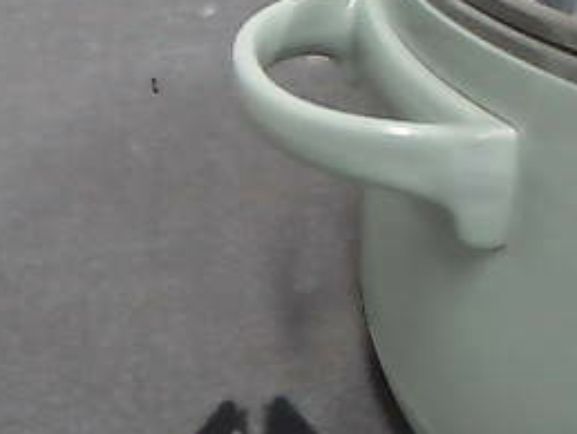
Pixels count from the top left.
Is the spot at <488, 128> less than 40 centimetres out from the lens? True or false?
True

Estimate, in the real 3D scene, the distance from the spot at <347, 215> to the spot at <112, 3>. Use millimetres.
251 millimetres

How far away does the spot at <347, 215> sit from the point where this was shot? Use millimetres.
376 millimetres

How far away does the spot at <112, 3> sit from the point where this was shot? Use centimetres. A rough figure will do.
56 centimetres

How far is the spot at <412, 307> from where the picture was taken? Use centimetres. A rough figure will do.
23 centimetres

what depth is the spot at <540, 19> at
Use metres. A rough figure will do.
0.16 metres

